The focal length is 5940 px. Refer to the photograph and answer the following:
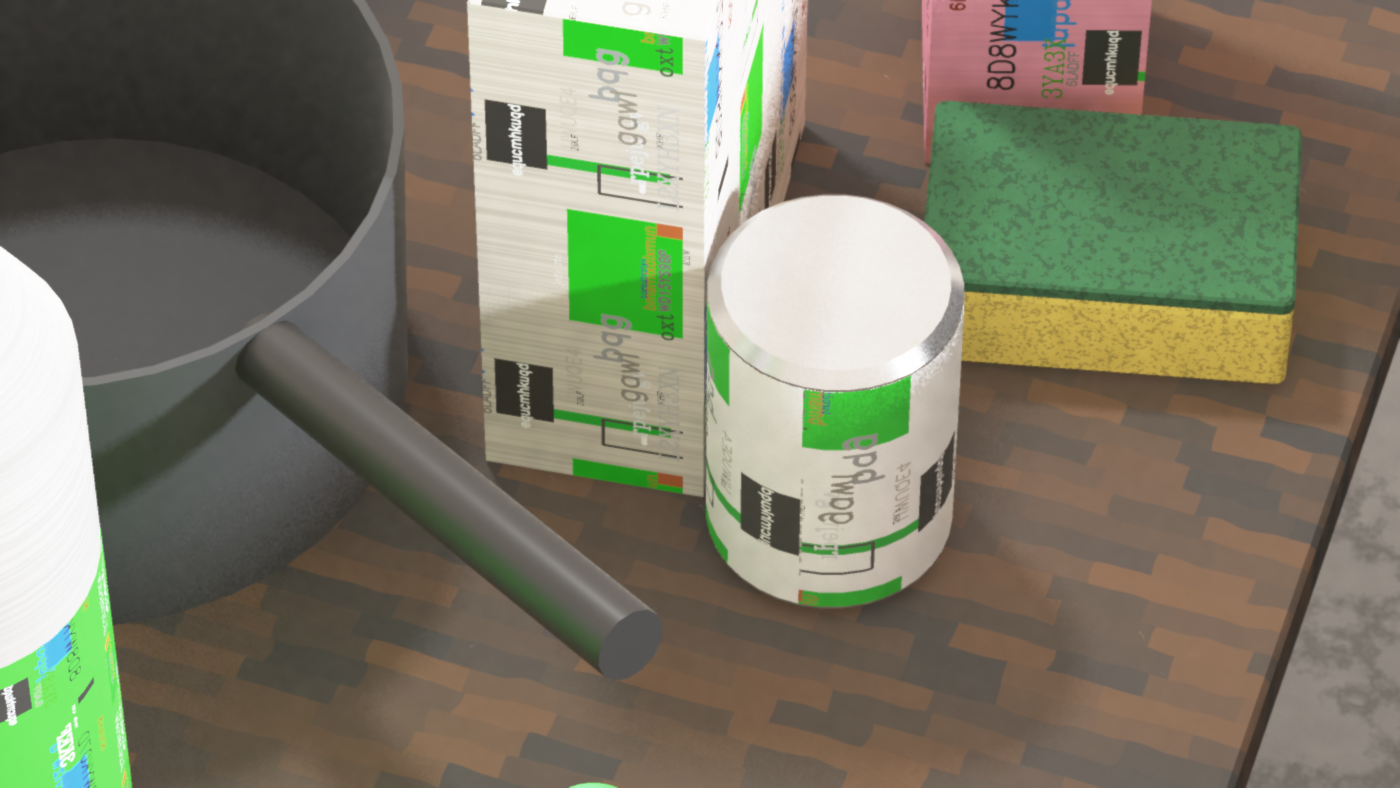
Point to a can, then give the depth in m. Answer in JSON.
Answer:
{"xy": [832, 399], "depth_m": 1.686}

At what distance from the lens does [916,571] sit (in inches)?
69.45

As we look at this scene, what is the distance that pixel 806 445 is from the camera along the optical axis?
5.588 ft

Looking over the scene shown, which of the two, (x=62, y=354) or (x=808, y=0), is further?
(x=808, y=0)

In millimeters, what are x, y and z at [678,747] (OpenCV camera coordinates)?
(-6, 103, 1734)

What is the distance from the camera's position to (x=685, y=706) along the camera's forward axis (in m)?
1.74

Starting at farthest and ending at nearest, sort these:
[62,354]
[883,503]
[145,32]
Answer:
[145,32]
[883,503]
[62,354]

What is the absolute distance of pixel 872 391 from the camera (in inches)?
66.34

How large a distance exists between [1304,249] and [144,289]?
0.36m

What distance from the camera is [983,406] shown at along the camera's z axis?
1816 mm

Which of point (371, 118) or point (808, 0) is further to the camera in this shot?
point (808, 0)

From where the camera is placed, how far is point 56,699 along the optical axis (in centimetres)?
158.4

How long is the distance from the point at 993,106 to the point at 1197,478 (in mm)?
136

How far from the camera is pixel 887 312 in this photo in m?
1.70

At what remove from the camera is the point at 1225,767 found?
173.0 cm

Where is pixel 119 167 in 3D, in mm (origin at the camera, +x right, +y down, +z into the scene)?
(-183, -71, 1872)

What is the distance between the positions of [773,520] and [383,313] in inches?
5.15

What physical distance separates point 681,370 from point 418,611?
10.7 cm
